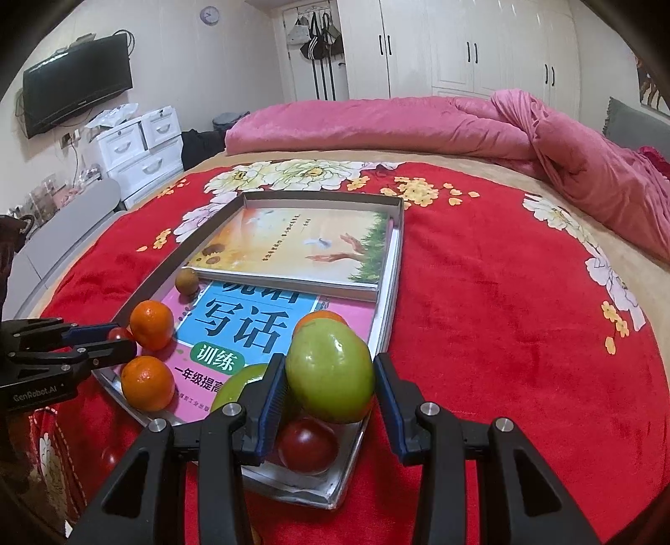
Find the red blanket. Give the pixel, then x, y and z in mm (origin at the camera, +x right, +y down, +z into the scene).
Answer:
(481,315), at (116, 17, 177)

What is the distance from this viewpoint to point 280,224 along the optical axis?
0.956 ft

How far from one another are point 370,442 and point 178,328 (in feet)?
0.59

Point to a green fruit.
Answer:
(330, 370)

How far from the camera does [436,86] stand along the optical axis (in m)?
1.63

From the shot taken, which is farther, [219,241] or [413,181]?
[413,181]

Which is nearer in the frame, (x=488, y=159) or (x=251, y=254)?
(x=251, y=254)

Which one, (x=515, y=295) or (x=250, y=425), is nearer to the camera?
(x=250, y=425)

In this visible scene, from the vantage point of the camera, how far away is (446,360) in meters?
0.16

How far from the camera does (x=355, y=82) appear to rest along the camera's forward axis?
6.028ft

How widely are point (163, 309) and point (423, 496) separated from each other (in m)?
0.21

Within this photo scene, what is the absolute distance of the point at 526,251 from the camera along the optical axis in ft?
0.70

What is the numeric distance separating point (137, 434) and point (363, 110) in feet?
2.64

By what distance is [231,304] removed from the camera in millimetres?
212

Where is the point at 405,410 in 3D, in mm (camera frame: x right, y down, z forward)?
(23, 37, 73)

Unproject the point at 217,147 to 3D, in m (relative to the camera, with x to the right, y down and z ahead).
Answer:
(-0.753, -0.958, 1.365)

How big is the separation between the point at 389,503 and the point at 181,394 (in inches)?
5.99

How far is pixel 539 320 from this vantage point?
0.528 ft

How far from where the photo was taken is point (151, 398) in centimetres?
12.5
